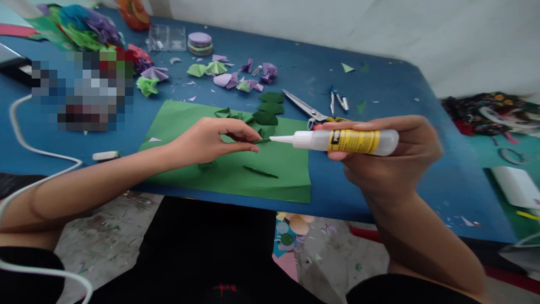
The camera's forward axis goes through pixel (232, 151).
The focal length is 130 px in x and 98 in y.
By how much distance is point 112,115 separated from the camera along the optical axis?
0.810 ft

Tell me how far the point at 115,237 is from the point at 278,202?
3.954 feet

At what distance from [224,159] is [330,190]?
0.191m

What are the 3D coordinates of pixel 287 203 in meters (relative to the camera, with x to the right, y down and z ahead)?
(0.087, 0.109, 0.212)

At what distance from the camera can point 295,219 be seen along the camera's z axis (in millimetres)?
851

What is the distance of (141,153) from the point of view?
161mm

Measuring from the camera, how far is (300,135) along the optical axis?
0.440ft

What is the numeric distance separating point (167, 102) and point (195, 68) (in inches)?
4.66

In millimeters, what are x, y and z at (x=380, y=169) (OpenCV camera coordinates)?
(133, 22, 121)

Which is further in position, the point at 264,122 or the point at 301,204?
the point at 264,122

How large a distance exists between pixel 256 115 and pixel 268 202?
0.203 m

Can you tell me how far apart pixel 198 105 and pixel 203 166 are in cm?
16.5

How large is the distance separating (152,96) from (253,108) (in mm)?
207

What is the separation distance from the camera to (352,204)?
0.215 meters

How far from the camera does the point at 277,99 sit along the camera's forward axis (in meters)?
0.288

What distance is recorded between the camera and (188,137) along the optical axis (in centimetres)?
14.8

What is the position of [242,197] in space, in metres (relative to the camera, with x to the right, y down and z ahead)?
(0.014, 0.096, 0.210)

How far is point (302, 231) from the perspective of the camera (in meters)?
0.837

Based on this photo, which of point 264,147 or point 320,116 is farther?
point 320,116

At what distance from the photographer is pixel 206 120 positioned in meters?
0.145
